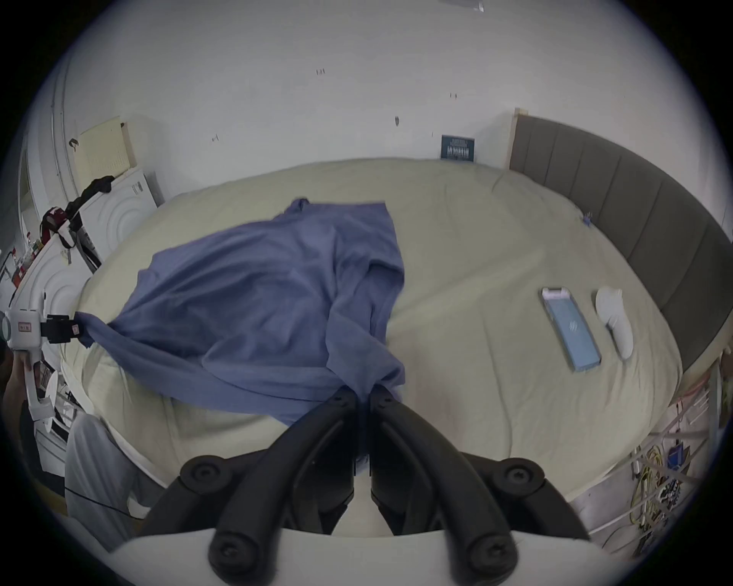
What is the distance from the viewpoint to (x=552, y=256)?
32.0 centimetres

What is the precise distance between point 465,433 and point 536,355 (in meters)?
0.138

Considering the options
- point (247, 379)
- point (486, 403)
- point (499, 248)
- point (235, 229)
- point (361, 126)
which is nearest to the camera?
point (247, 379)

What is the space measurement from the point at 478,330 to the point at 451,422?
0.118 meters

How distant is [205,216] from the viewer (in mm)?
551

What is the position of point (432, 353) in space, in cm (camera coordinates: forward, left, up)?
(22.6, -7.2, -6.6)

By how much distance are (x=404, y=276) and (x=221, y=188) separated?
101.1cm

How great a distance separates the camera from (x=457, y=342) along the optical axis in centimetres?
23.3

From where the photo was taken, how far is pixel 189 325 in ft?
0.769

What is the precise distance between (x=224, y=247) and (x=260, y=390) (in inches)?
12.56

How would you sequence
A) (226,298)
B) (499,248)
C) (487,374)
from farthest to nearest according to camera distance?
(499,248) > (226,298) > (487,374)

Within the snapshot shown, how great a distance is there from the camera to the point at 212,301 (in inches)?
10.45

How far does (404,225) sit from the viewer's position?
1.310 feet

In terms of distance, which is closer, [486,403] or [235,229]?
[486,403]

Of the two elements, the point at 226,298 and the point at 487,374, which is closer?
the point at 487,374

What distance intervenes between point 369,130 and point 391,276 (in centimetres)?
93.1

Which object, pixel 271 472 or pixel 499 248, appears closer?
pixel 271 472

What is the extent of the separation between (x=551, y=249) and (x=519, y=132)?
2.595 feet

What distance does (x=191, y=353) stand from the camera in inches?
8.20

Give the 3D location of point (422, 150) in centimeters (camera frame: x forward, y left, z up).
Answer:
(90.1, -27.5, 70.4)

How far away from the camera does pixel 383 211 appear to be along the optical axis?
0.412m

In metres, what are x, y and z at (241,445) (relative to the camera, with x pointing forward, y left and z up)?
(0.158, 0.125, -0.152)

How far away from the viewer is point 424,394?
19.5cm
